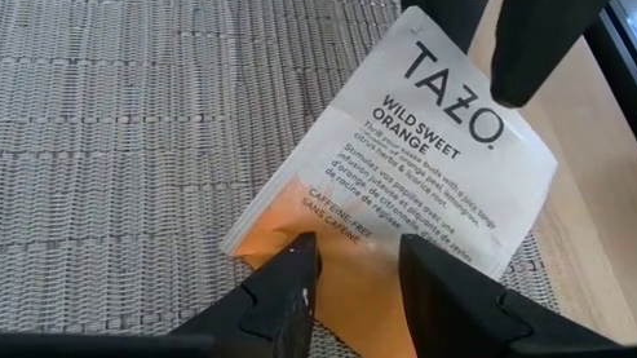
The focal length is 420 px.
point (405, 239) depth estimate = 10.2 centimeters
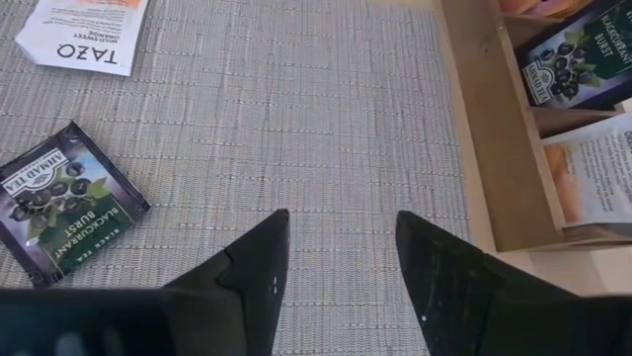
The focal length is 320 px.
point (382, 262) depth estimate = 19.5 centimeters
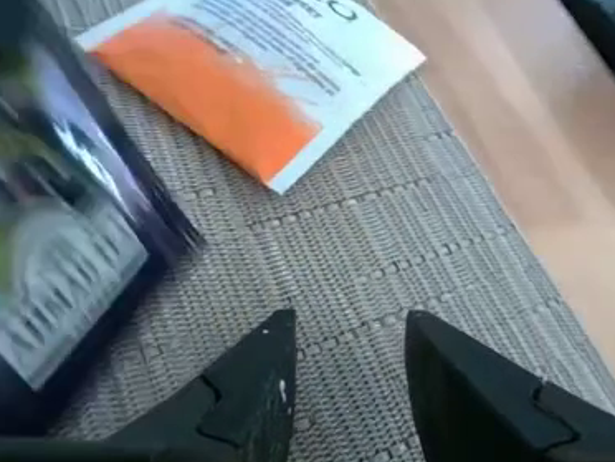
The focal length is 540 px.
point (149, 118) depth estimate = 11.9 centimeters
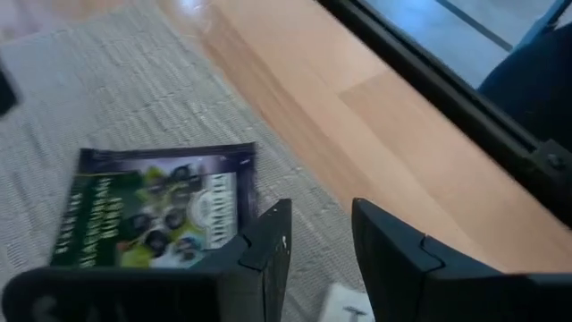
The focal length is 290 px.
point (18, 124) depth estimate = 12.7 centimeters
